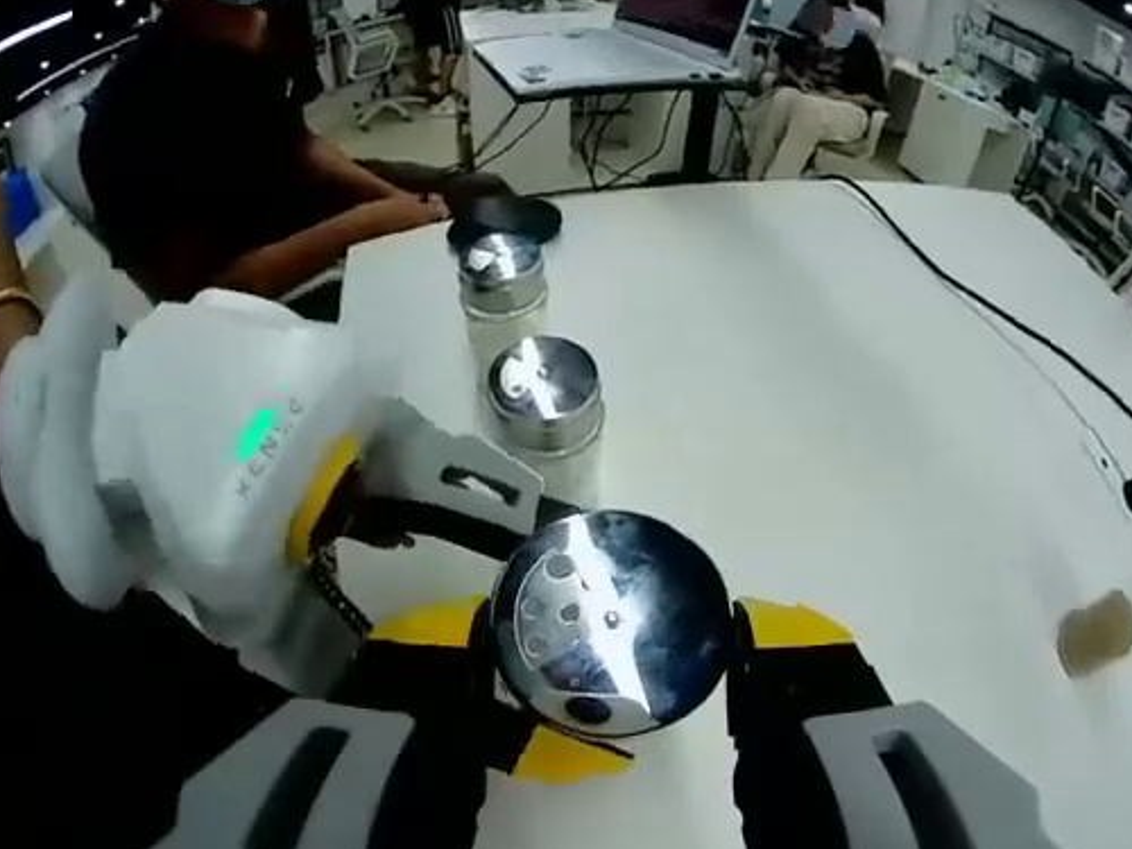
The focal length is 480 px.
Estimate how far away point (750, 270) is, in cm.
38.5
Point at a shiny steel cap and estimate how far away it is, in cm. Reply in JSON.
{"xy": [542, 386], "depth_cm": 17.6}
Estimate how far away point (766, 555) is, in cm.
22.5
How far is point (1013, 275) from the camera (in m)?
0.45
